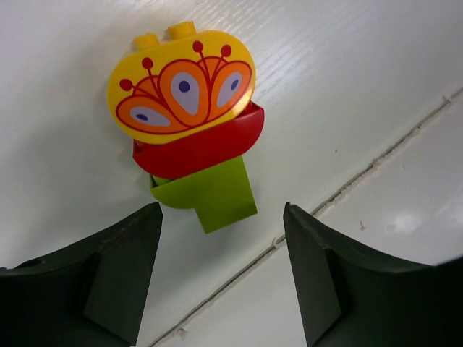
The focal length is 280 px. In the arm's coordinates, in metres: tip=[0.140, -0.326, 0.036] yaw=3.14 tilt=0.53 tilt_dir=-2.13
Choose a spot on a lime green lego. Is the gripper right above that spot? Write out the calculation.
Lime green lego: at (218, 191)
Going straight down, the gripper lands at: (221, 208)
Offset right in the picture ≈ -0.001 m
Offset up in the picture ≈ 0.011 m
Picture right, in the arm's axes = (cos(yaw), sin(yaw)) = (cos(3.14), sin(3.14)) = (-1.000, 0.002)
Picture up, in the arm's axes = (-sin(yaw), cos(yaw)) = (-0.002, -1.000)
Move = offset right * picture right + offset up * picture up = -0.001 * (-1.000, 0.002) + 0.011 * (-0.002, -1.000) = (0.001, -0.011) m
New position = tip + move = (0.140, -0.326) + (0.001, -0.011) = (0.141, -0.337) m
Distance to move = sqrt(0.001^2 + (-0.011)^2) = 0.011 m
Lined up (within 0.02 m)? 0.011 < 0.02, so yes
